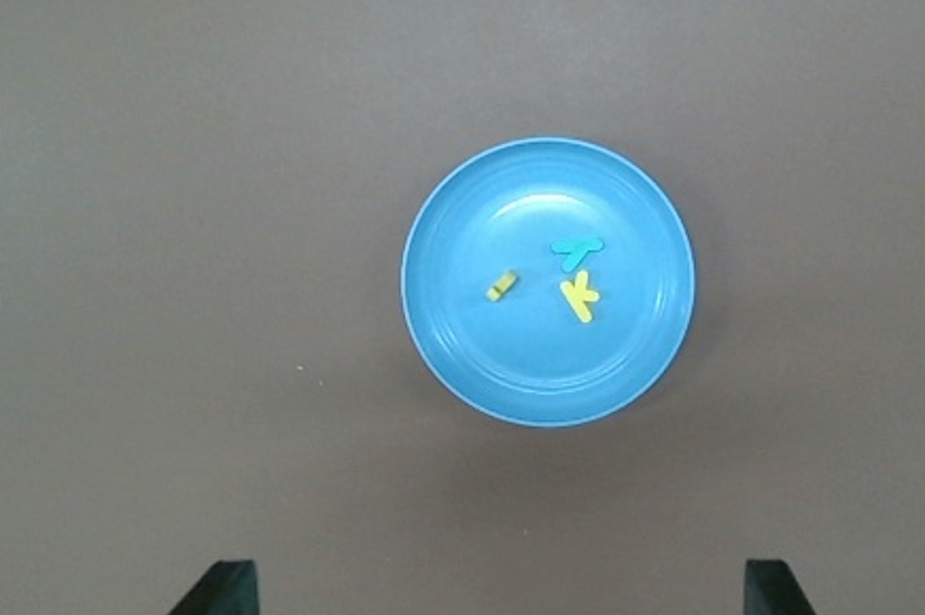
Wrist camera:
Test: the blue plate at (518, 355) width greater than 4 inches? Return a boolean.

True

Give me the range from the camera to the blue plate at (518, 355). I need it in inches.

22.6 inches

